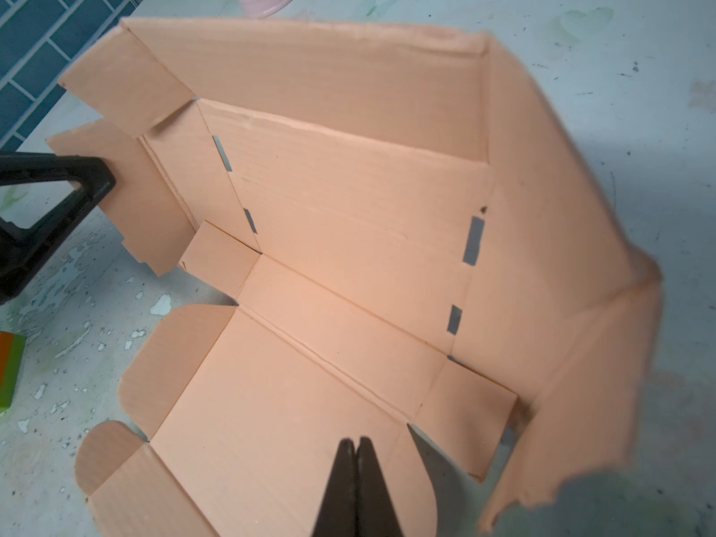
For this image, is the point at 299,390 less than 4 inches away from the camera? no
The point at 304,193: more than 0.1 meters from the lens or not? yes
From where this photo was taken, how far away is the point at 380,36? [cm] Its depth is about 7.3 centimeters.
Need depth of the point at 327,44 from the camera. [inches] About 3.2 inches.
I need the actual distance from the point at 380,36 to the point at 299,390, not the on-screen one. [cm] My estimate is 16.2 centimeters.
